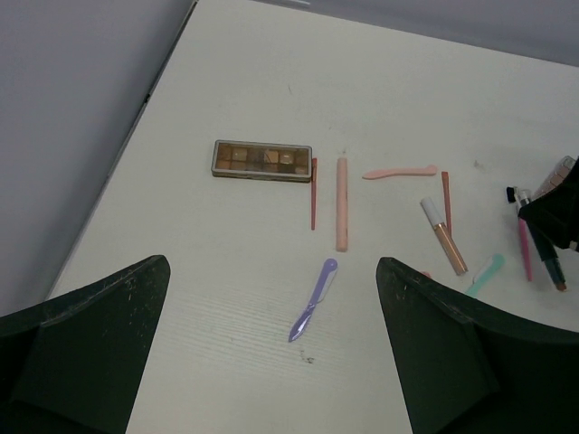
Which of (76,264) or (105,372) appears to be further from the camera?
(76,264)

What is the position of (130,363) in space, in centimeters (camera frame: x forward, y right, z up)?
(11.5, -5.1, -4.6)

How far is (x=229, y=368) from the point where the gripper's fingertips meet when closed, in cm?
25.6

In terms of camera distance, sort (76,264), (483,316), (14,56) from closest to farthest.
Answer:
1. (483,316)
2. (14,56)
3. (76,264)

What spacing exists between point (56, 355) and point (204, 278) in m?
0.326

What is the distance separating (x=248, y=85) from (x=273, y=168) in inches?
6.19

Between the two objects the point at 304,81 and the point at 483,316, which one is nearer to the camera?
the point at 483,316

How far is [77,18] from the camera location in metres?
0.373

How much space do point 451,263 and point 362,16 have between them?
46.4 cm

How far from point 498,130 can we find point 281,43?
1.183 ft

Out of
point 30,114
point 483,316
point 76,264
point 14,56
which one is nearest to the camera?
point 483,316

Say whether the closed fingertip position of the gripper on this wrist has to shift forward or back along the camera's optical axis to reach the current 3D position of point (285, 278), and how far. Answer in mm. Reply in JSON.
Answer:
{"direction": "forward", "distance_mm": 257}

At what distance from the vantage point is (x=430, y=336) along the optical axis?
0.096 m

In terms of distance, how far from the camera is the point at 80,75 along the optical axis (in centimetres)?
39.7

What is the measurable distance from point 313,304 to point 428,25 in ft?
1.761

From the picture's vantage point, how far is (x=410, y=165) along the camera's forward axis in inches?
19.06

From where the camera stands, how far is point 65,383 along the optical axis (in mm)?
81

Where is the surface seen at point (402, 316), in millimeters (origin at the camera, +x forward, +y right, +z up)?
(119, 39, -32)

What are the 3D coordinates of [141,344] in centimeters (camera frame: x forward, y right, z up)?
(12.3, -5.1, -4.2)

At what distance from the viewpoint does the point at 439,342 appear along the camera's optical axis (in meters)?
0.091

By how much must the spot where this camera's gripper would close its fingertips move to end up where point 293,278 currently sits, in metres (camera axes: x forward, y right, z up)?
(0.258, 0.014, -0.046)

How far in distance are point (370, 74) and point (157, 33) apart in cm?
33.7

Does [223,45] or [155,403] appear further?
[223,45]

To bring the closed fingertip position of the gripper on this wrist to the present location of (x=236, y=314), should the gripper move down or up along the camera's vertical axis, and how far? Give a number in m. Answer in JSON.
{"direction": "down", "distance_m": 0.083}

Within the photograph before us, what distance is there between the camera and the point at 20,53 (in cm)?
31.5

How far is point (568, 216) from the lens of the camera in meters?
0.339

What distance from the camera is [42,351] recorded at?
0.240 feet
